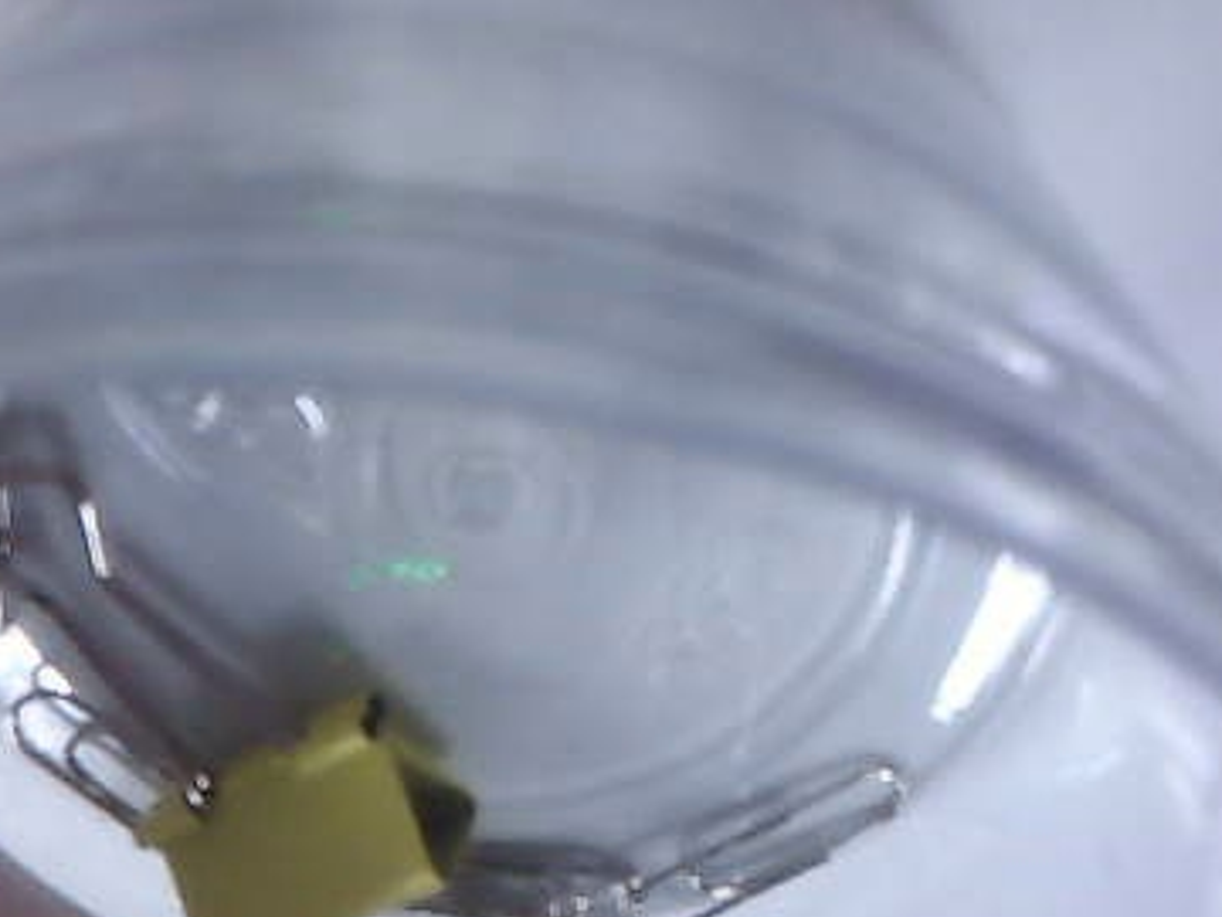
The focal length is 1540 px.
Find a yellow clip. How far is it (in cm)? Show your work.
Pixel: (337, 826)
Edge pixels: (185, 901), (439, 771)
Apparent size = sqrt((439 - 185)^2 + (901 - 771)^2) = 285 px
True size: about 2.5 cm
Distance = focal length * true size / apparent size = 1540 * 2.5 / 285 = 13.5 cm
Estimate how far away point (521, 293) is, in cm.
12.0
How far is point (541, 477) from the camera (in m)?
0.127
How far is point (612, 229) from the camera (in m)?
0.118
